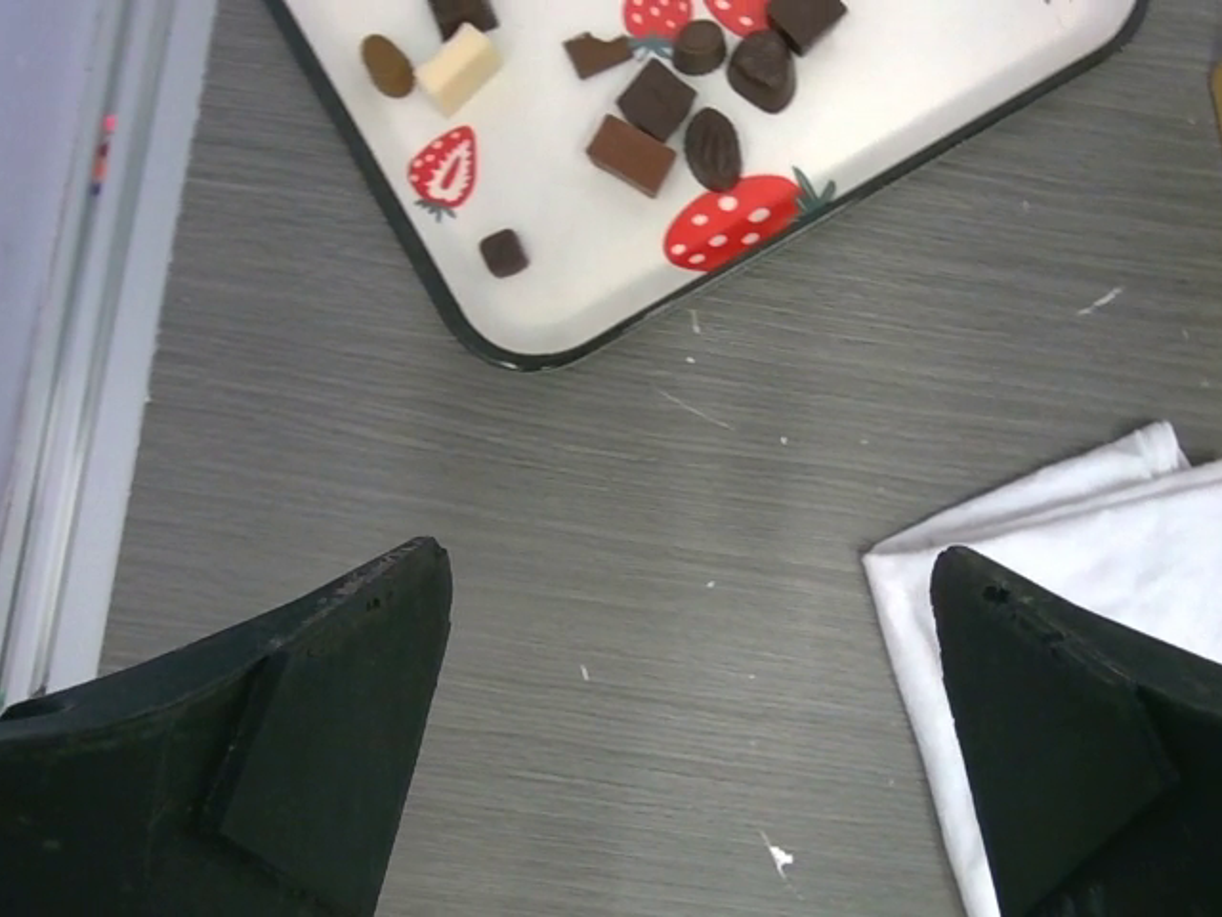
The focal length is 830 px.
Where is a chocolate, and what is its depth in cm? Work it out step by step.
Position in the image: (627, 151)
Opposite edges: (597, 135), (665, 174)
Span in the image = sqrt((665 - 597)^2 + (174 - 135)^2) = 78 px
Real span ≈ 3.4 cm
Depth = focal length * real span / span in the image = 830 * 3.4 / 78 = 36.2 cm
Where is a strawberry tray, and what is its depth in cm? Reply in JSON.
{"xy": [925, 67], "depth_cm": 37.7}
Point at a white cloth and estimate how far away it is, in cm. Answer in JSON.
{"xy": [1159, 539], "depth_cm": 35.5}
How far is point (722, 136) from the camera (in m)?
0.362
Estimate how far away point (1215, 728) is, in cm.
6.8
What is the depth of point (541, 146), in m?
0.378
